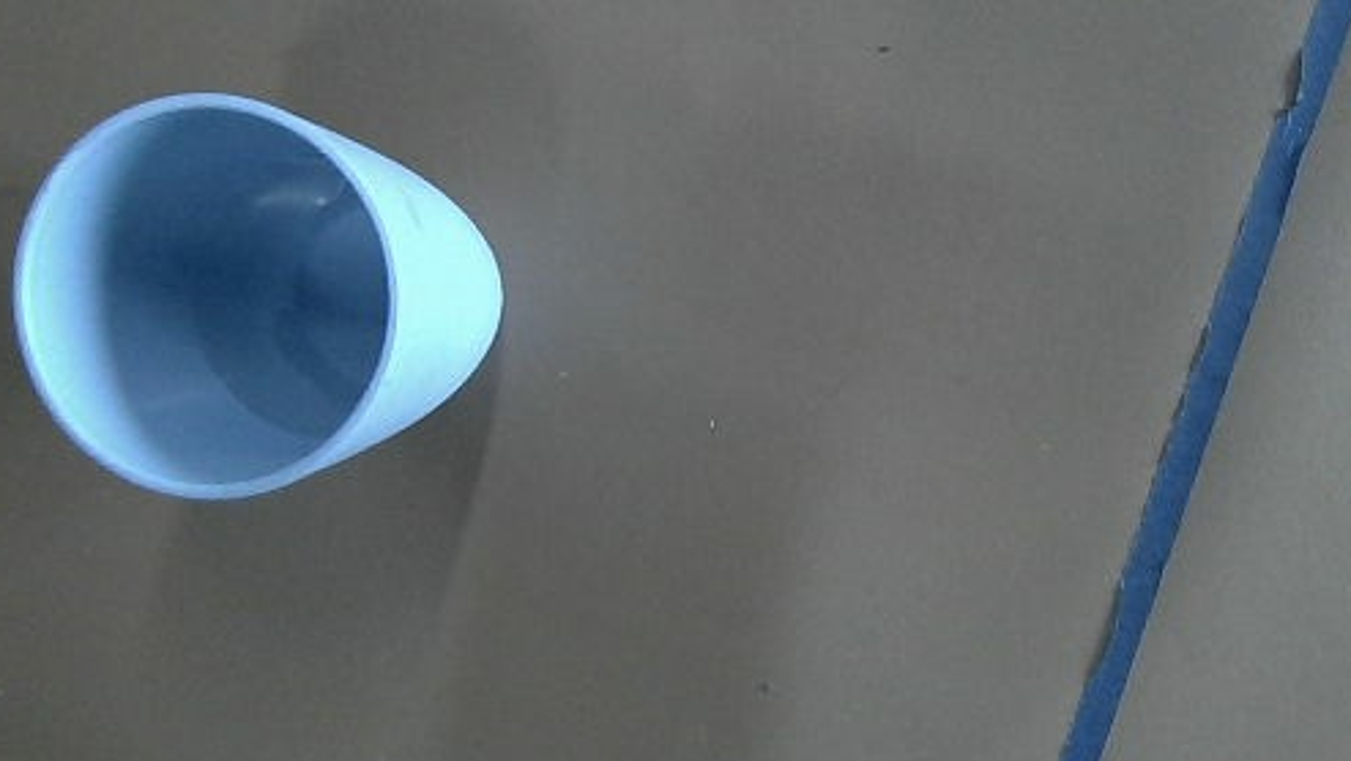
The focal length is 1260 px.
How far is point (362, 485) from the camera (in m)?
0.35
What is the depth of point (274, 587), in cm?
35.6
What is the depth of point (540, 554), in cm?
35.0
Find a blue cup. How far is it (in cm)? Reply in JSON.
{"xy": [244, 294], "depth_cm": 31.9}
